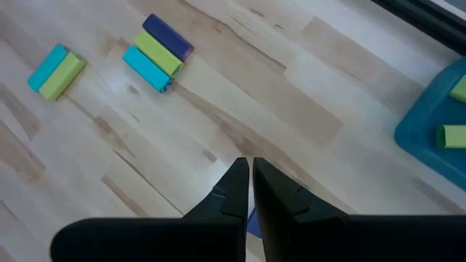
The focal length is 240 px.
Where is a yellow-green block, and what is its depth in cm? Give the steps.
Pixel: (70, 68)
Edge pixels: (45, 97), (78, 57)
Span in pixels = √((78 − 45)² + (97 − 57)²) = 52 px
True span ≈ 7.6 cm
Depth = focal length × true span / span in pixels = 240 × 7.6 / 52 = 35.1 cm
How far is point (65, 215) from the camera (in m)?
0.336
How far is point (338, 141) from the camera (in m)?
0.284
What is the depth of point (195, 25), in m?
0.324
